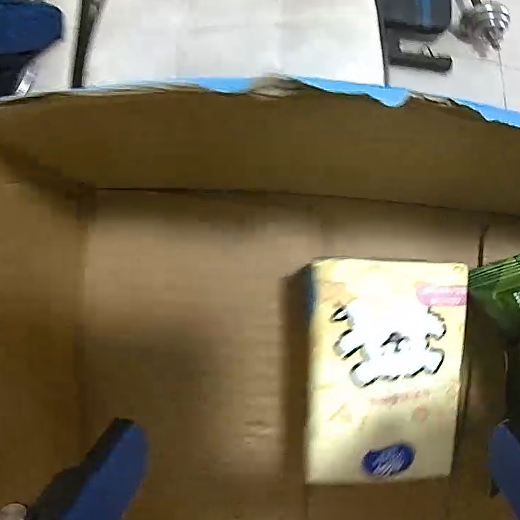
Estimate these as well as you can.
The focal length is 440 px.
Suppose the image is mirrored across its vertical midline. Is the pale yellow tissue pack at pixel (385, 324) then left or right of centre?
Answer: left
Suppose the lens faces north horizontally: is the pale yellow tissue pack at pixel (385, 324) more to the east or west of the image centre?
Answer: east
